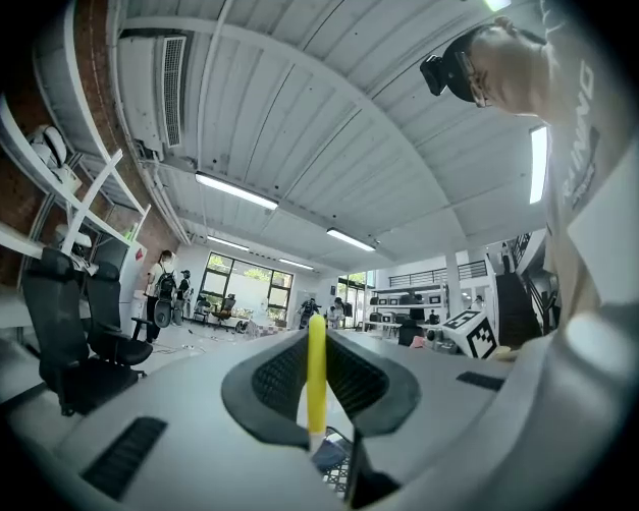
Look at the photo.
* **camera depth of pixel (449, 316):** 2.62 meters
* **pixel (194, 140) / pixel (449, 316) distance:** 5.46 meters
* **closest between pixel (222, 290) and pixel (379, 324):** pixel (379, 324)
